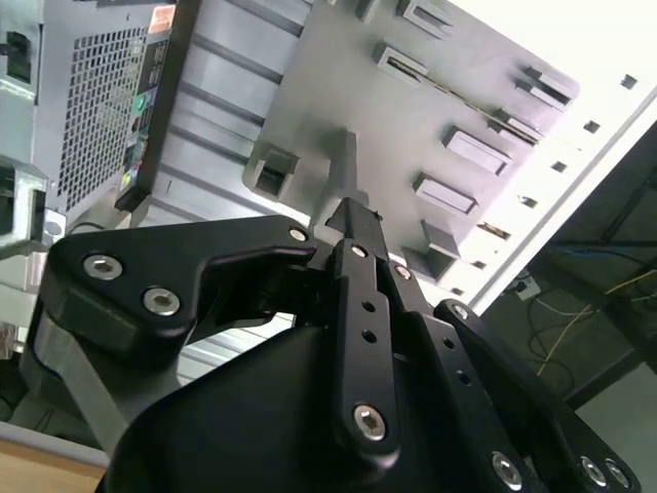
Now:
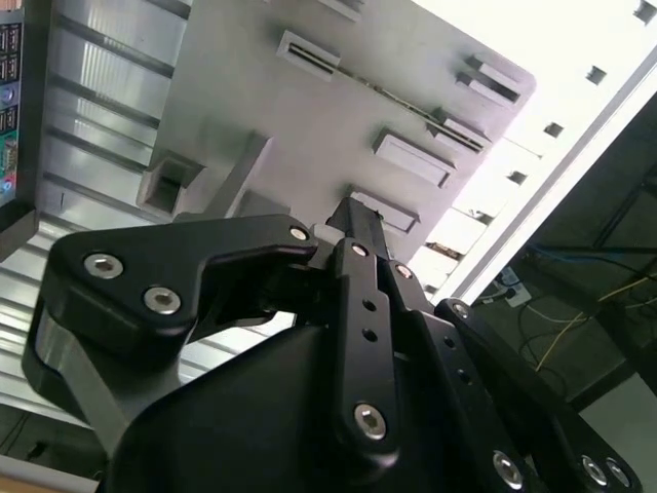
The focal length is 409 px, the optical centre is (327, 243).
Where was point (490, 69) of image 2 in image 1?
[546, 77]
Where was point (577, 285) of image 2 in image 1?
[585, 278]
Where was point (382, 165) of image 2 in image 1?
[450, 156]
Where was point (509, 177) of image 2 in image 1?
[553, 166]
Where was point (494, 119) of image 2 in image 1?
[543, 118]
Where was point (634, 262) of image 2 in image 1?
[642, 255]
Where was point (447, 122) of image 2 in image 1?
[510, 121]
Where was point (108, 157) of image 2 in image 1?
[214, 150]
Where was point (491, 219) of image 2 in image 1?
[535, 203]
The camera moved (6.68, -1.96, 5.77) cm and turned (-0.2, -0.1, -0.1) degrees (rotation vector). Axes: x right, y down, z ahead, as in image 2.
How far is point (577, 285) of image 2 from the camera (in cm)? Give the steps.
Match in image 1: (585, 278)
Lens distortion: small
Corrected for the turn = (585, 278) rotated by (0.2, 0.1, 0.1) degrees = (586, 277)
Shift in x = 586 - 577 = 9 px, too small to triangulate
Depth ≈ 130.6 cm
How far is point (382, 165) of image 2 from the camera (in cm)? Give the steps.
Match in image 1: (450, 156)
Lens distortion: small
Corrected for the turn = (450, 156) rotated by (0.2, 0.1, 0.1) degrees = (451, 155)
Shift in x = 451 - 382 = 69 px
Pixels from centre = 451 - 327 = 124 px
Depth = (focal length × move right - pixels from centre × move ahead) / shift = (409 × 6.68 - 124 × 5.77) / 69 = (2732.12 - 715.48) / 69 = 2016.64 / 69 = 29.2 cm
